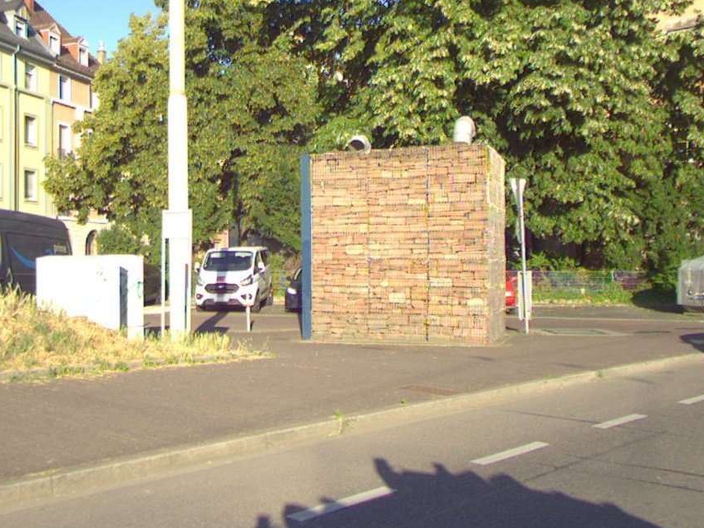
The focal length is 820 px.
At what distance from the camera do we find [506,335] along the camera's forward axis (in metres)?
16.3

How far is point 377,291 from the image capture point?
52.0 feet

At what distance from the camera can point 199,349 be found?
11337 millimetres

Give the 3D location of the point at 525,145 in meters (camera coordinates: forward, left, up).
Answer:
(28.51, -5.51, 3.75)

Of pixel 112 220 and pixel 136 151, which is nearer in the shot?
pixel 112 220

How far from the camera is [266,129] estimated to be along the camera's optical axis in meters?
32.0

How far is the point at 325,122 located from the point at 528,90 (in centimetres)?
1141

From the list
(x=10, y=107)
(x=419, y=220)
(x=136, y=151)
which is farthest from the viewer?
(x=10, y=107)

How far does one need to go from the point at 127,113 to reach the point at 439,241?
23239 mm

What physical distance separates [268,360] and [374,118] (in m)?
19.1

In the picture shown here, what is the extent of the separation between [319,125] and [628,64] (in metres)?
14.4

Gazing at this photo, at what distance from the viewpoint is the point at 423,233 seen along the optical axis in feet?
51.2

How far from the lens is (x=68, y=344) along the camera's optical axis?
9.86 metres

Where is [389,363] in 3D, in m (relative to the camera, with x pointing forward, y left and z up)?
(11.11, -0.44, -1.27)

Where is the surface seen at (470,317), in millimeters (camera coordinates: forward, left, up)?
(15387, -2024, -910)

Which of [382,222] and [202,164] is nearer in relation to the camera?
[382,222]

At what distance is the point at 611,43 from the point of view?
86.6ft

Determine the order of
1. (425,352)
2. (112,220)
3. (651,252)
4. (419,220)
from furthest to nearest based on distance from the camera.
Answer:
(112,220) → (651,252) → (419,220) → (425,352)

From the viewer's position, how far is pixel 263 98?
30.6 meters

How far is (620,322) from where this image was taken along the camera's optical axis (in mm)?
20904

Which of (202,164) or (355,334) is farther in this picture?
(202,164)

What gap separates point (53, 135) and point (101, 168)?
58.7ft

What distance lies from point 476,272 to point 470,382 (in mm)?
6007
